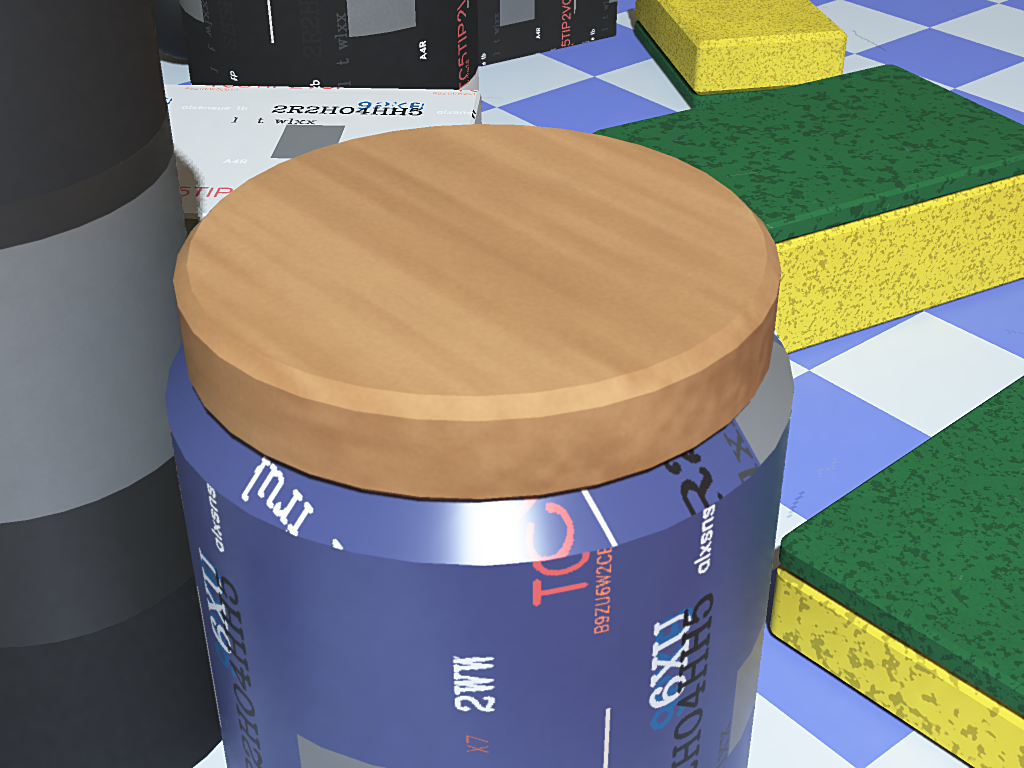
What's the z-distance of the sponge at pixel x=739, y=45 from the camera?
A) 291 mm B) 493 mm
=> B)
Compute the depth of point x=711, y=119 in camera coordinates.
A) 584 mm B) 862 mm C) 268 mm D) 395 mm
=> D)
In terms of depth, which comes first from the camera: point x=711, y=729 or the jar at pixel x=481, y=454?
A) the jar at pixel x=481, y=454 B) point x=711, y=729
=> A)
